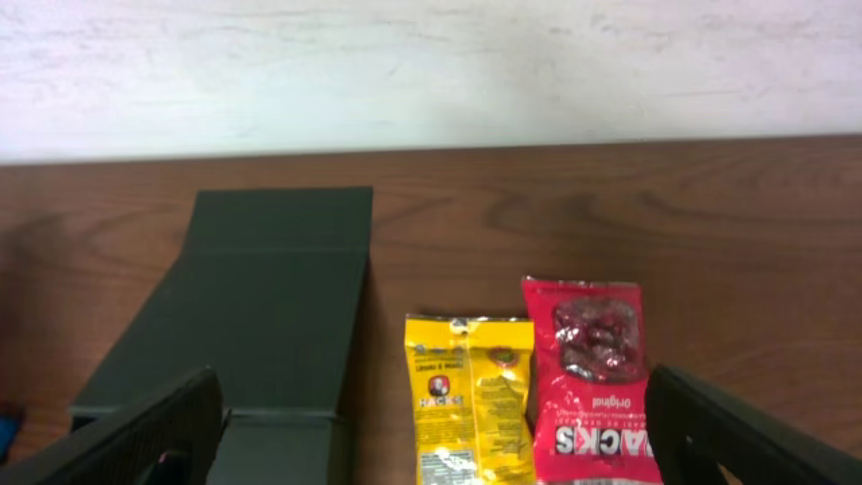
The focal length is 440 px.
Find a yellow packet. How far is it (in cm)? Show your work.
Position in the image: (468, 352)
Edge pixels: (413, 400), (526, 399)
Size in pixels = √((526 − 413)² + (400 − 399)²) = 113 px
Actual size ≈ 9.4 cm
Depth = focal length × actual size ÷ size in pixels = 440 × 9.4 ÷ 113 = 36.6 cm
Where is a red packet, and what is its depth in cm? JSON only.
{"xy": [590, 443], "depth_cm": 34.7}
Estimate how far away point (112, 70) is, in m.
0.44
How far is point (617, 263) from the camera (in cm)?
43.3
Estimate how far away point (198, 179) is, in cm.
50.1
